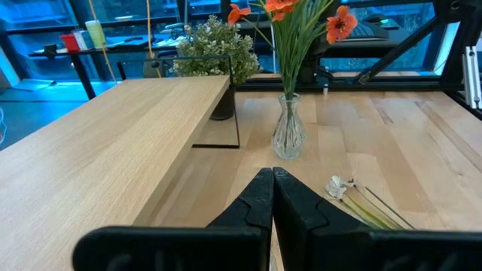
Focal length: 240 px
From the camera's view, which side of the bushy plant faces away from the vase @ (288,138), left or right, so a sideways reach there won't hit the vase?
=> left
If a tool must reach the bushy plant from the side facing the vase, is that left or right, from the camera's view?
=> right
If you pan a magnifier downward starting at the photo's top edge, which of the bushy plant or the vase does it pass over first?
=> the bushy plant
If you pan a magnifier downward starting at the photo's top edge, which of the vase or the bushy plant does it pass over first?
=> the bushy plant
